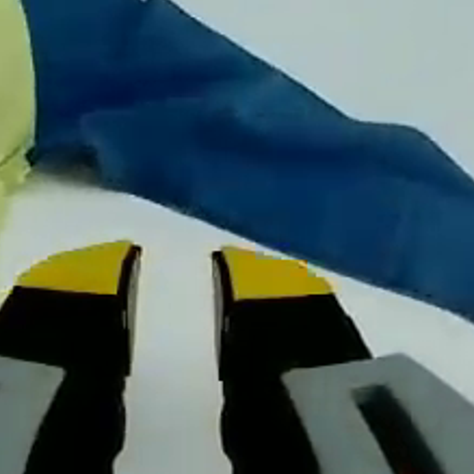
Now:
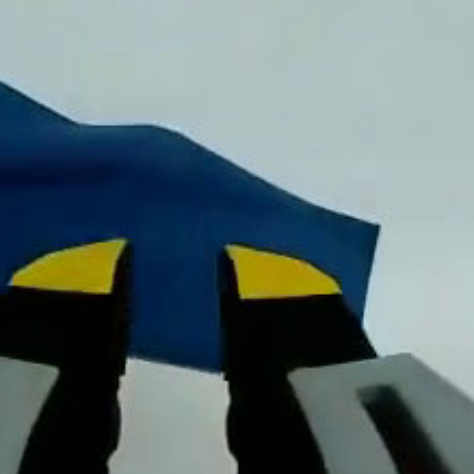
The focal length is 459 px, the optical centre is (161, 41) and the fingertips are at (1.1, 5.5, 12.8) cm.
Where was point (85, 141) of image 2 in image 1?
[358, 134]
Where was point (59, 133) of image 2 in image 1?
[339, 124]
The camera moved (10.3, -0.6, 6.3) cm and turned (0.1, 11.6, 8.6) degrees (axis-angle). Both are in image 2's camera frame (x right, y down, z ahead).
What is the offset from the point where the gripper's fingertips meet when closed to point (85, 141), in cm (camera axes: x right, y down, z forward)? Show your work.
Match in image 1: (358, 134)
Lens distortion: too large to triangulate
Estimated depth ~ 19.5 cm
Right of the camera ~ -3.3 cm
Down from the camera ~ 4.4 cm
Offset = (right, down, depth) - fingertips = (-3.3, 4.4, 19.5) - (1.1, 5.5, 12.8) = (-4.4, -1.1, 6.7) cm
Between the fingers? no
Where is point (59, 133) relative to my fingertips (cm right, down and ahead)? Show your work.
Match in image 1: (339, 124)
Lens distortion: too large to triangulate
Estimated depth ~ 19.7 cm
Right of the camera ~ -4.5 cm
Down from the camera ~ 4.1 cm
Offset = (right, down, depth) - fingertips = (-4.5, 4.1, 19.7) - (1.1, 5.5, 12.8) = (-5.6, -1.4, 6.9) cm
Between the fingers? no
